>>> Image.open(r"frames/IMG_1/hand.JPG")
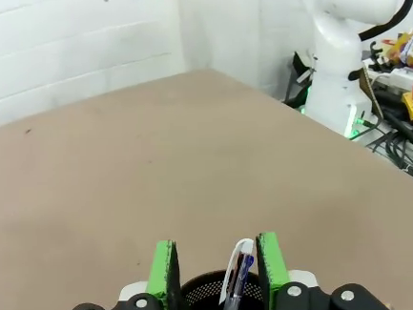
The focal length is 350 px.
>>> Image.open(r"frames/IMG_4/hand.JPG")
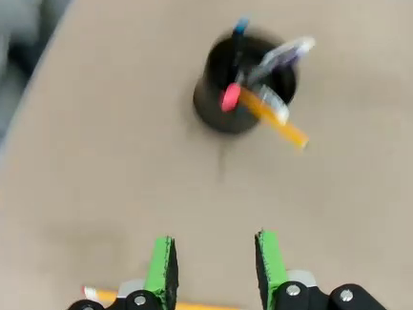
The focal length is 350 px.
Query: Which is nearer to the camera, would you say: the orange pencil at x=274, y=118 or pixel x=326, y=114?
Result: orange pencil at x=274, y=118
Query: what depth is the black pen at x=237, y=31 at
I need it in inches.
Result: 11.3
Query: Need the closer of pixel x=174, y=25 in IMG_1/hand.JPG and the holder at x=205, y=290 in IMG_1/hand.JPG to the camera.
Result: holder at x=205, y=290 in IMG_1/hand.JPG
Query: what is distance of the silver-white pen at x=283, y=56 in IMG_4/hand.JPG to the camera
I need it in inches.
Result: 11.3
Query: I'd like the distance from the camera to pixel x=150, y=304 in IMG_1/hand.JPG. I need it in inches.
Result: 4.0
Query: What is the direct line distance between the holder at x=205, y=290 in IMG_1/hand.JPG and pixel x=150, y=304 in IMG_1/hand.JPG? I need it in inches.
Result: 5.1
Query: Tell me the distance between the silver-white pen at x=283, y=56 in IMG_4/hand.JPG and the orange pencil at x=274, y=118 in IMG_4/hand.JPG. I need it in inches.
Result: 2.5
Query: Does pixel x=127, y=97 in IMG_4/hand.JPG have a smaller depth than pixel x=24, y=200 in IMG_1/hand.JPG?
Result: Yes.
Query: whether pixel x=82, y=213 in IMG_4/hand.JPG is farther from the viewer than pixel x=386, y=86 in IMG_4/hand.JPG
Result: No.
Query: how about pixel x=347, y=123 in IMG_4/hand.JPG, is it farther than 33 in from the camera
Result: No.
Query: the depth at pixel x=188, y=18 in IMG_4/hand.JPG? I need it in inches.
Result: 15.2
